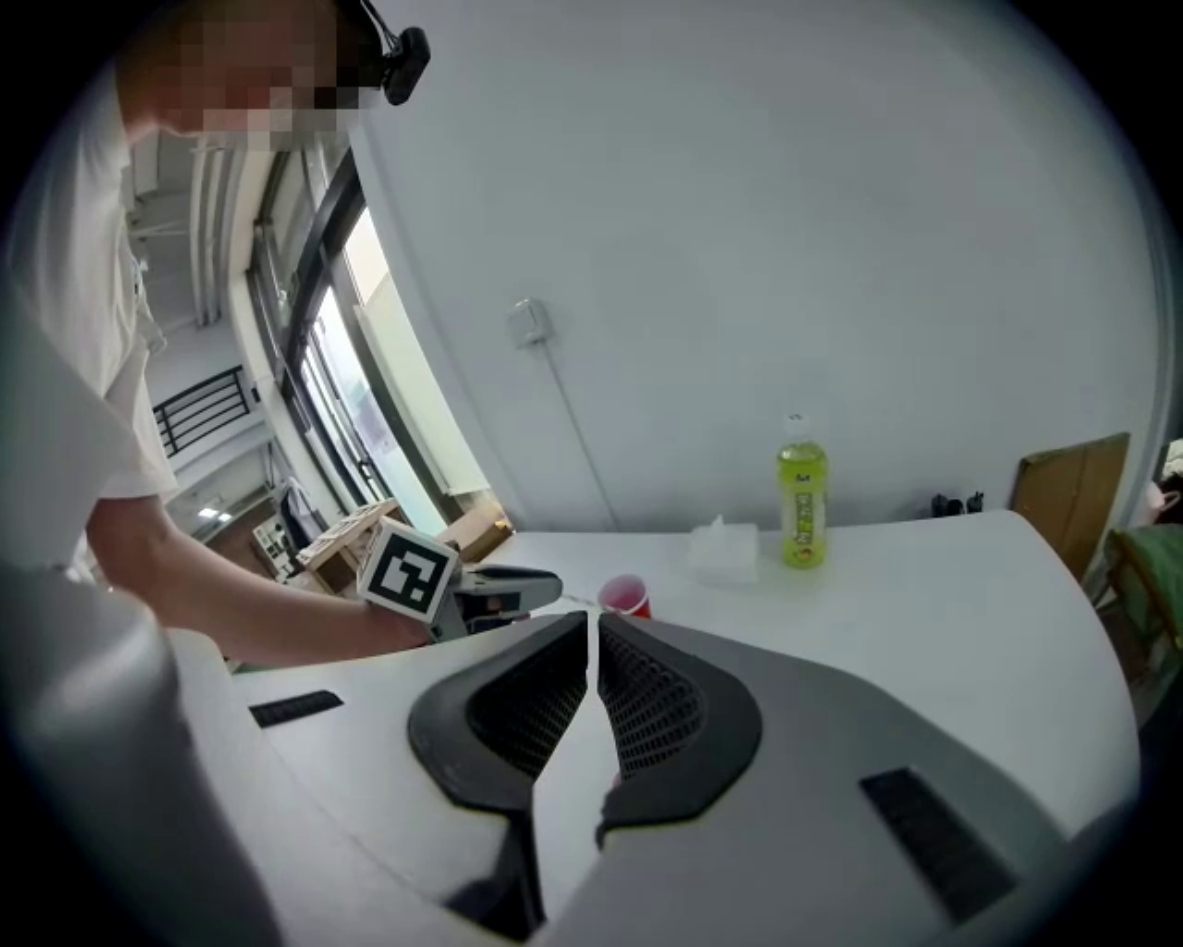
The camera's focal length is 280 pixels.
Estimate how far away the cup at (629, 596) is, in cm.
37.5
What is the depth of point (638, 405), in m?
0.560
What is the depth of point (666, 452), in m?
0.582
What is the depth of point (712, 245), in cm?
36.8
